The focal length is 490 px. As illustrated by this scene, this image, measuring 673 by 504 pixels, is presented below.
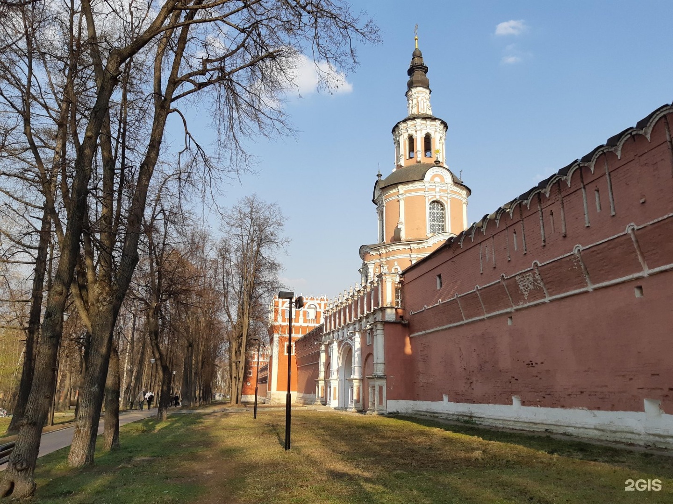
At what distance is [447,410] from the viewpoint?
66.1ft

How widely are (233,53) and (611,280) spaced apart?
10151 millimetres

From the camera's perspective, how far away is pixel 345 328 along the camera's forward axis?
107 ft

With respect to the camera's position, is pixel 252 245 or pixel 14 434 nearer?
pixel 14 434

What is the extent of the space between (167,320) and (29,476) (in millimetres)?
15942

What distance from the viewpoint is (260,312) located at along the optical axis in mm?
34594

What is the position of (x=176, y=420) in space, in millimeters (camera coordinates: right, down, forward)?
(-6865, 7226, 21141)

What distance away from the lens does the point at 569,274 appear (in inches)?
529

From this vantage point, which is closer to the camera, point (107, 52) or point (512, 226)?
point (107, 52)

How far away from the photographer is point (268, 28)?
9.12 meters

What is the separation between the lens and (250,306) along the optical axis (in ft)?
104

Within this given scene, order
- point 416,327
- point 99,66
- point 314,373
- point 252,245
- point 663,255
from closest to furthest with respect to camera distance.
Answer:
point 99,66 < point 663,255 < point 416,327 < point 252,245 < point 314,373

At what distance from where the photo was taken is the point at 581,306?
42.7ft

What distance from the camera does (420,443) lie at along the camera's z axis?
40.8ft

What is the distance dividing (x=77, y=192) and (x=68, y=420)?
2145 cm

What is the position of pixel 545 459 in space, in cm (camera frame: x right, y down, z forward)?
(399, 398, 943)

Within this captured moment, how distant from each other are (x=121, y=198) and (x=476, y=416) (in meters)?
13.9

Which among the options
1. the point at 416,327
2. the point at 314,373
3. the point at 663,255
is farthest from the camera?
the point at 314,373

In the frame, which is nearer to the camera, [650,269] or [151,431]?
[650,269]

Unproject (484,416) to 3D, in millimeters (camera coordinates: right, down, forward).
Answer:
(5177, 5765, 17250)

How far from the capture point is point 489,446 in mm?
11336

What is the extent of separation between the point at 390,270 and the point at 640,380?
22208 millimetres

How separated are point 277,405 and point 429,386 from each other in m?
21.0
